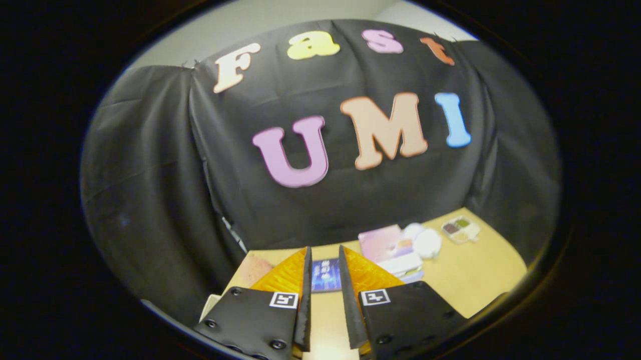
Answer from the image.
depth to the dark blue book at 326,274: 48 cm.
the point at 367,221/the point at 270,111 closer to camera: The point at 270,111.
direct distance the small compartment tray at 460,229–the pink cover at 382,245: 38 cm.
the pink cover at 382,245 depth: 49 cm.
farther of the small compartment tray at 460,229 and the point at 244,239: The point at 244,239.
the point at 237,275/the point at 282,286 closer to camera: The point at 282,286.
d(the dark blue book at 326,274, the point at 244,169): 61 cm.
